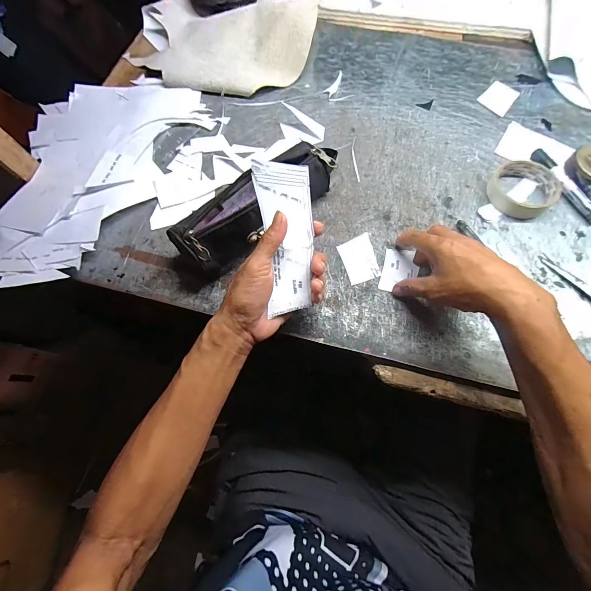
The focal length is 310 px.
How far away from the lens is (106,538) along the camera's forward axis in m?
0.270

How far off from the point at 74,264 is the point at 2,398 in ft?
3.527

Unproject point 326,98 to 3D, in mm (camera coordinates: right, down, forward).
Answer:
(53, -333, 530)

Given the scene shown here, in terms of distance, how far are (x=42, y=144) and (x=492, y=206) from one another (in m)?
0.689

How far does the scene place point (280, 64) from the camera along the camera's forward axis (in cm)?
54.9

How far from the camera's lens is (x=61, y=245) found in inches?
16.04

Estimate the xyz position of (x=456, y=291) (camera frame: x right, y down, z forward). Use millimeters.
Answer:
(155, -4, 302)

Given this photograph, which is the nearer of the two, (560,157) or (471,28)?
(560,157)

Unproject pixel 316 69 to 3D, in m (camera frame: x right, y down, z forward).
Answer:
(0.037, -0.404, 0.560)

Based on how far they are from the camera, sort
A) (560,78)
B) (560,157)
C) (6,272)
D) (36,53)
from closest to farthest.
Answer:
(6,272) < (560,157) < (560,78) < (36,53)

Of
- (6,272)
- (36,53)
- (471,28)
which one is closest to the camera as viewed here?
(6,272)

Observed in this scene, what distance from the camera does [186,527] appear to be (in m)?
0.665

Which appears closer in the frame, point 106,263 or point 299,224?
point 299,224

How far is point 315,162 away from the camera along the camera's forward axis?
40.2cm

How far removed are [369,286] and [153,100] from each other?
0.470m

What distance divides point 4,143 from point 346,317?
51.9 cm

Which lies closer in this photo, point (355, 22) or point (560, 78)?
point (560, 78)

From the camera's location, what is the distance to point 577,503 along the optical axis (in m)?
0.247

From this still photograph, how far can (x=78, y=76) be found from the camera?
125.1 centimetres

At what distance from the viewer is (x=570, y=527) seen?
10.01 inches

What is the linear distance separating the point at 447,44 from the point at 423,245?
48.6cm

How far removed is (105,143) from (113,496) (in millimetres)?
472

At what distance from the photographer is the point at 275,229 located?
12.02 inches
